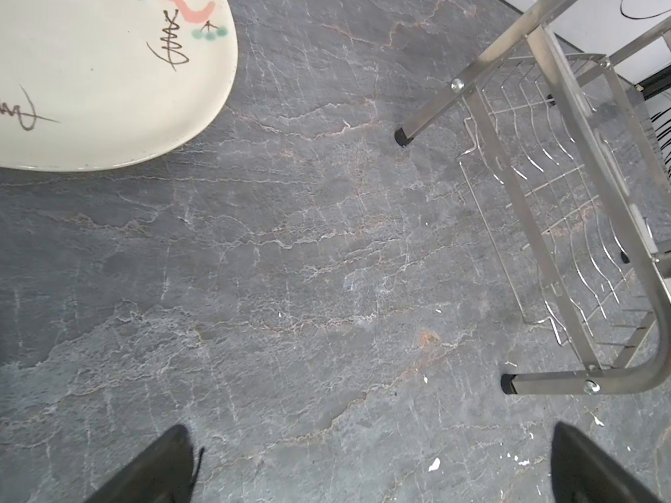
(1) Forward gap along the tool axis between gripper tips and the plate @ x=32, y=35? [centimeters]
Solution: 17.5
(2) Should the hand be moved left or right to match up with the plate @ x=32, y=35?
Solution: left
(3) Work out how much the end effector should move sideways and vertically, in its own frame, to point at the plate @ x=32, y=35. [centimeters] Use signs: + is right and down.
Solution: [-18.6, -7.9]
